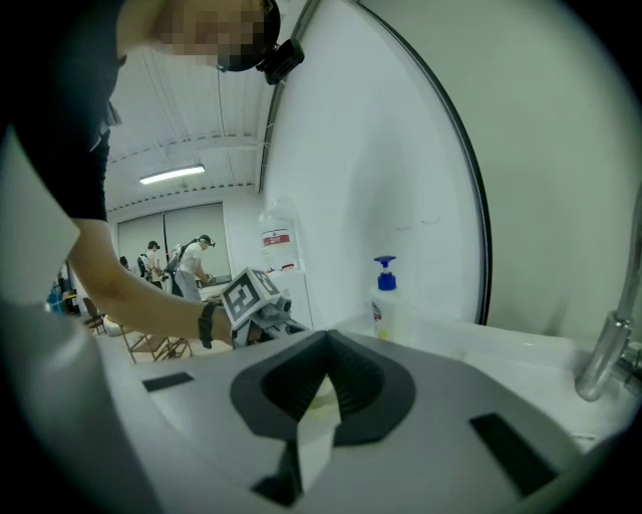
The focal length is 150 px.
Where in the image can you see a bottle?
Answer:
(387, 302)
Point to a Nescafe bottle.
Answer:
I don't see the Nescafe bottle anywhere in the frame.
